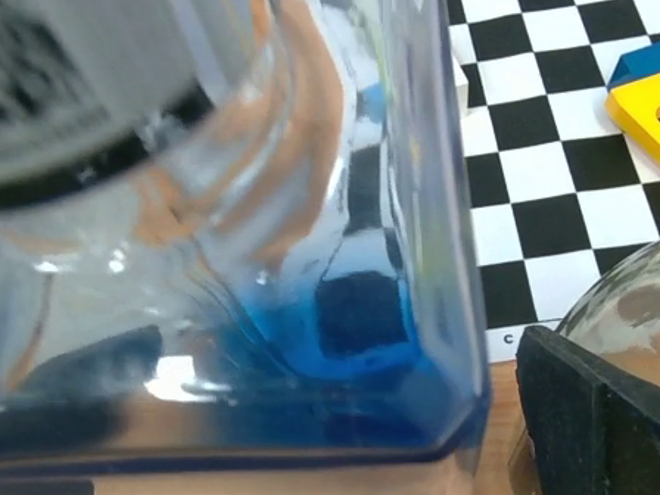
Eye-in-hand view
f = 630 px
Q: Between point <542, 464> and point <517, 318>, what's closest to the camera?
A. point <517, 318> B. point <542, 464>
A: B
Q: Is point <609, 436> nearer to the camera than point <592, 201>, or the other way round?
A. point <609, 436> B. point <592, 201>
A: A
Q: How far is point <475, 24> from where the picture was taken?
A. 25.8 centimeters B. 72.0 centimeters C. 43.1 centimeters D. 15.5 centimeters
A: C
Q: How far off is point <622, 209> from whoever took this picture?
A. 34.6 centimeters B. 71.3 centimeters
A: A
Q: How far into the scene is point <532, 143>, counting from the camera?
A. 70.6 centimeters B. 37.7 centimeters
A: B
